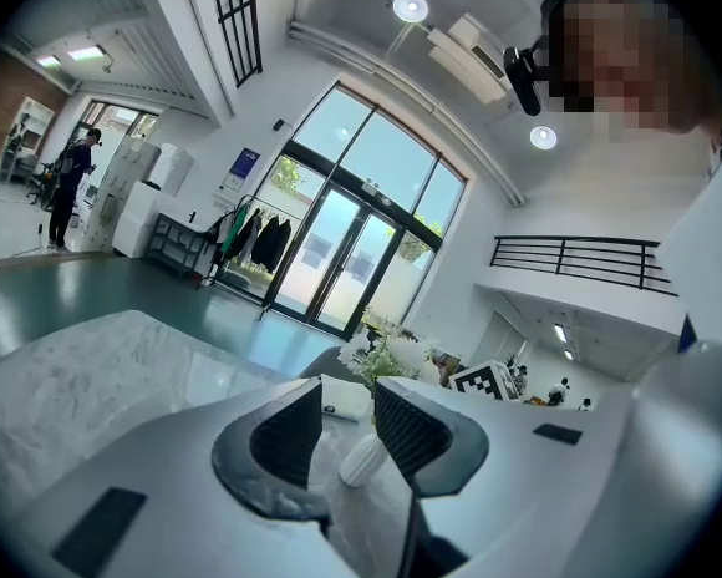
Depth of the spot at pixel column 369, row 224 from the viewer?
11.2 feet
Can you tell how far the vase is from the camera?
0.9 feet
